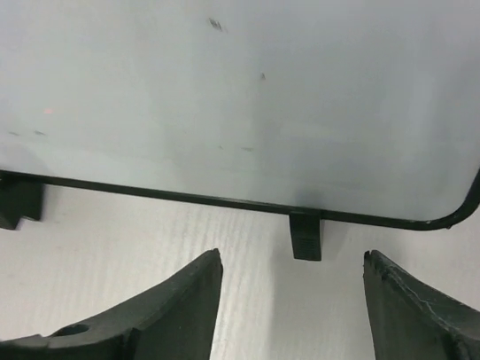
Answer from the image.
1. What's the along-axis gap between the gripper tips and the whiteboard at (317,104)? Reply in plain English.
25mm forward.
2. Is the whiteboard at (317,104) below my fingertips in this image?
No.
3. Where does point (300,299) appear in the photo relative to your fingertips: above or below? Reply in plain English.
Point (300,299) appears below the fingertips in the photo.
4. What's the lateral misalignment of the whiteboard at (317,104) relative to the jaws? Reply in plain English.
Should be 9mm right.
